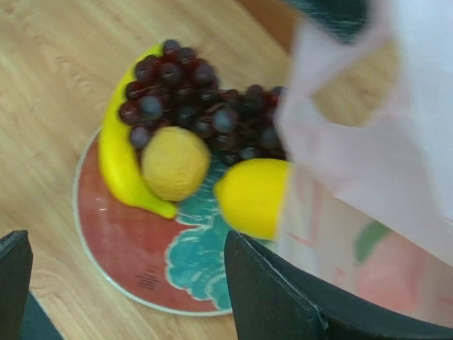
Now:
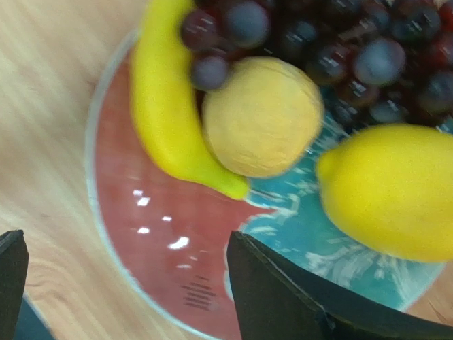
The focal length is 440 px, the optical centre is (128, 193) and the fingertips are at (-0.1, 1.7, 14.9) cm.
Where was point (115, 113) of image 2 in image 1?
[90, 169]
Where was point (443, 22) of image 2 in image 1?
[266, 101]
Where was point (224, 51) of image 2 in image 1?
[144, 123]
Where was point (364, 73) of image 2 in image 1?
[218, 126]
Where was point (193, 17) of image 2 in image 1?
[124, 107]
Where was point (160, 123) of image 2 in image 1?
[114, 169]
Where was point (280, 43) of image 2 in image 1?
[177, 119]
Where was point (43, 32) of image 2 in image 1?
[51, 132]
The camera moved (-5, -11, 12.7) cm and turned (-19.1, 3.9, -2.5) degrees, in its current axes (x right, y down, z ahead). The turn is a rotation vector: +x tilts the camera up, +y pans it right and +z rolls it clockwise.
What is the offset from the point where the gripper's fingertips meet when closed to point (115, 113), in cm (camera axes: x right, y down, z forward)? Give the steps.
In image 1: (90, 169)
Lens distortion: small
Corrected for the turn = (90, 169) rotated by (19.1, -3.9, 2.5) degrees = (60, 10)
Shift in y = 10 - 113 = -103 px
Pixels from centre = 10 - 193 = -183 px
Depth = (focal length * move down - pixels from centre * move ahead) / shift = (440 * (-11) - (-183) * 12.7) / (-103) = (-4840 - (-2324.1)) / (-103) = -2515.9 / (-103) = 24.4 cm
Right of the camera = (x - centre x) * depth / focal length = (115 - 128) * 24.4 / 440 = -0.7 cm
Down from the camera = (y - centre y) * depth / focal length = (113 - 193) * 24.4 / 440 = -4.4 cm
From the fingertips = (right, down, depth) - fingertips = (-0.7, -4.4, 24.4) - (-0.1, 1.7, 14.9) = (-0.6, -6.1, 9.5) cm
Between the fingers? no
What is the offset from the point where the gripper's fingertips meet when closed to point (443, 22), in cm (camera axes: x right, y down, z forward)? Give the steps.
In image 1: (266, 101)
Lens distortion: small
Corrected for the turn = (266, 101) rotated by (19.1, -3.9, 2.5) degrees = (258, -60)
Shift in x = 258 - 443 = -185 px
Pixels from centre = 258 - 128 = 130 px
Depth = (focal length * move right - pixels from centre * move ahead) / shift = (440 * (-5) - 130 * 12.7) / (-185) = (-2200 - 1651) / (-185) = -3851 / (-185) = 20.8 cm
Right of the camera ~ 15.1 cm
Down from the camera ~ -8.2 cm
From the fingertips = (right, down, depth) - fingertips = (15.1, -8.2, 20.8) - (-0.1, 1.7, 14.9) = (15.2, -9.9, 5.9) cm
Between the fingers? no
